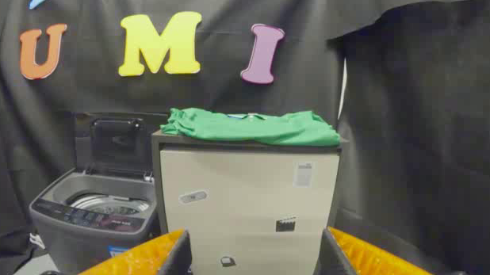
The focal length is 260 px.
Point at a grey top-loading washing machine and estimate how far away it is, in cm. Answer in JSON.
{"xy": [96, 222], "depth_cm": 45.9}
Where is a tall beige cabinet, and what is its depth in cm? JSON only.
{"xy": [248, 233], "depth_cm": 48.7}
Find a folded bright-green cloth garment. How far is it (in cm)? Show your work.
Position in the image: (250, 126)
Edges: (163, 124), (334, 129)
Apparent size = √((334 − 163)² + (129 − 124)²) = 171 px
Real size ≈ 34.7 cm
Distance = focal length × real size / apparent size = 260 × 34.7 / 171 = 52.8 cm
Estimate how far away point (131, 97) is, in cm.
99.2
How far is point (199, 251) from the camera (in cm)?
48.3
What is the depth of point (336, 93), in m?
1.025
